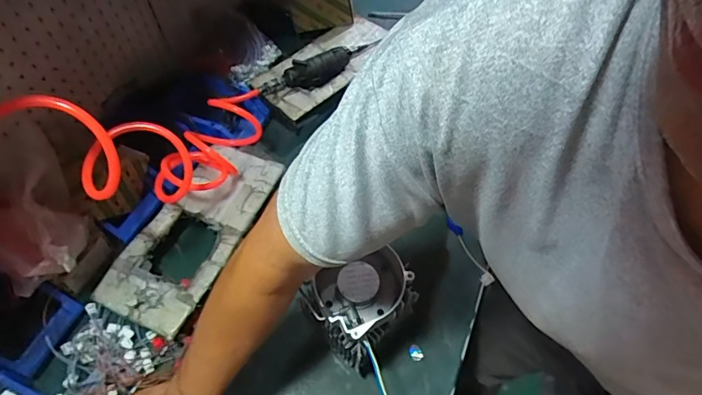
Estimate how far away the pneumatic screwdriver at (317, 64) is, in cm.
91.2
